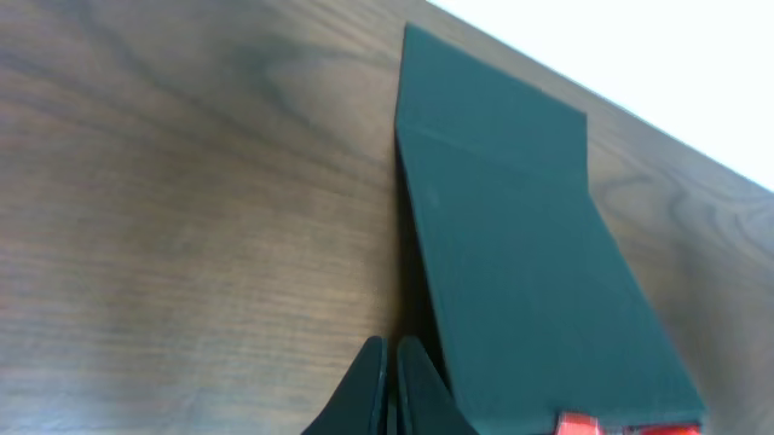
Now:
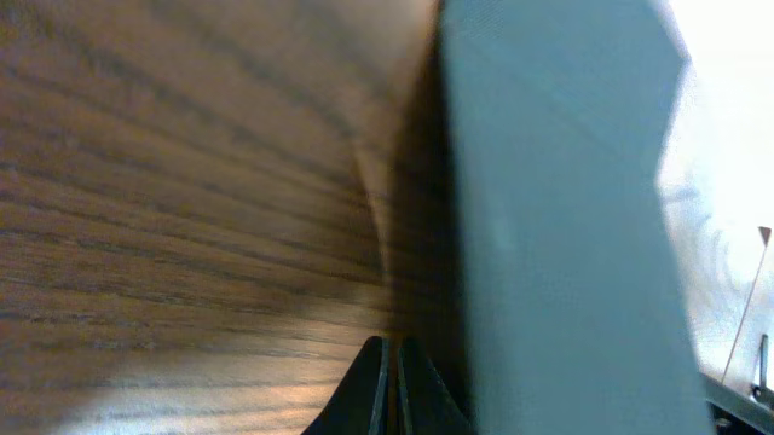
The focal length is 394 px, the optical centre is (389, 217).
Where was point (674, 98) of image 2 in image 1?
[577, 116]
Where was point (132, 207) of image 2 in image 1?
[259, 209]
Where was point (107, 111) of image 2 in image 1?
[248, 177]
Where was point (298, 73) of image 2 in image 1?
[310, 152]
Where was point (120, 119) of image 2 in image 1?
[252, 179]
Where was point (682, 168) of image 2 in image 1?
[617, 160]
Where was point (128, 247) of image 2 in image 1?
[259, 224]
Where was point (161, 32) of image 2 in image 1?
[261, 149]
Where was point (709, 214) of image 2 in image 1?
[683, 192]
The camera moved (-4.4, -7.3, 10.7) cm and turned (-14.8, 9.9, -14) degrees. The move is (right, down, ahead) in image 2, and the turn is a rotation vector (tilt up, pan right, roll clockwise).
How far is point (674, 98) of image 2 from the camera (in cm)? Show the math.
Same point in image 1: (577, 116)
Lens distortion: small
Corrected for the turn = (577, 116) rotated by (14.8, -9.9, 14) degrees = (543, 54)
Disparity in x = 543 - 674 = -131 px
Pixels from centre = 543 - 389 = 154 px
Depth = (focal length * move right - pixels from centre * move ahead) / disparity = (394 * (-4.4) - 154 * 10.7) / (-131) = (-1733.6 - 1647.8) / (-131) = -3381.4 / (-131) = 25.8 cm
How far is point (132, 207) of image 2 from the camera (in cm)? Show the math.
Same point in image 1: (259, 209)
Lens distortion: small
Corrected for the turn = (259, 209) rotated by (14.8, -9.9, 14) degrees = (189, 55)
Disparity in y = 55 - 207 = -152 px
Pixels from centre = 55 - 217 = -162 px
Depth = (focal length * move down - pixels from centre * move ahead) / disparity = (394 * (-7.3) - (-162) * 10.7) / (-152) = (-2876.2 - (-1733.4)) / (-152) = -1142.8 / (-152) = 7.5 cm
